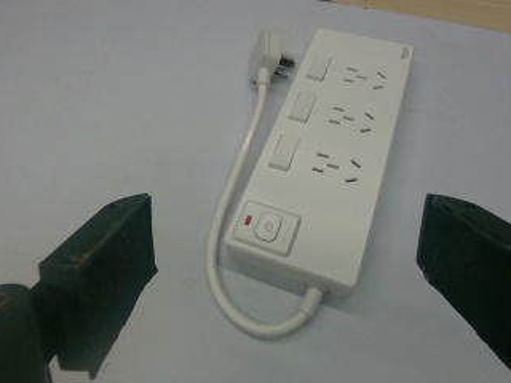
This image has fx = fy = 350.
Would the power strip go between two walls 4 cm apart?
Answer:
No
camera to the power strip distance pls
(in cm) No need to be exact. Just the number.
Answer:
22
